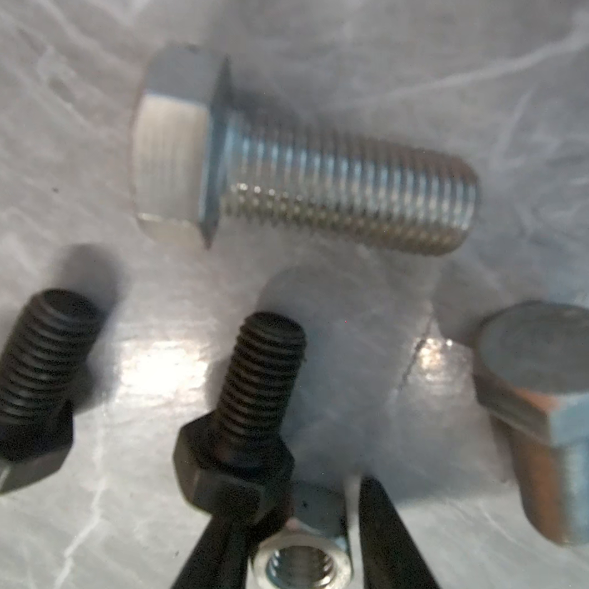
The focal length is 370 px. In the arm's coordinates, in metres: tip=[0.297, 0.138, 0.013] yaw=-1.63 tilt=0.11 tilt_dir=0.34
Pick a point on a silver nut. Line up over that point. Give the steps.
Silver nut: at (302, 564)
Where the gripper would land: (302, 500)
Gap right in the picture ~ 0.000 m
Gap up in the picture ~ -0.007 m
Picture right, in the arm's axes = (cos(yaw), sin(yaw)) = (cos(-1.63), sin(-1.63)) = (-0.059, -0.998)
Picture up, in the arm's axes = (-sin(yaw), cos(yaw)) = (0.998, -0.059)
Move = gap right * picture right + gap up * picture up = 0.000 * (-0.059, -0.998) + (-0.007) * (0.998, -0.059) = (-0.007, 0.000) m
Target = tip + move = (0.297, 0.138) + (-0.007, 0.000) = (0.290, 0.138) m
Length of the move = sqrt((-0.007)**2 + 0.000**2) = 0.007 m
Lined up before moving (within 0.02 m)? 0.007 < 0.02, so yes
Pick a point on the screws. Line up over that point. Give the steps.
Screws: at (305, 165)
Where the gripper would land: (302, 500)
Gap right in the picture ~ 0.001 m
Gap up in the picture ~ 0.077 m
Picture right, in the arm's axes = (cos(yaw), sin(yaw)) = (cos(-1.63), sin(-1.63)) = (-0.059, -0.998)
Picture up, in the arm's axes = (-sin(yaw), cos(yaw)) = (0.998, -0.059)
Move = gap right * picture right + gap up * picture up = 0.001 * (-0.059, -0.998) + 0.077 * (0.998, -0.059) = (0.077, -0.006) m
Target = tip + move = (0.297, 0.138) + (0.077, -0.006) = (0.374, 0.132) m
Length of the move = sqrt(0.077**2 + (-0.006)**2) = 0.077 m
Lined up before moving (within 0.02 m)? 0.077 >= 0.02, so no
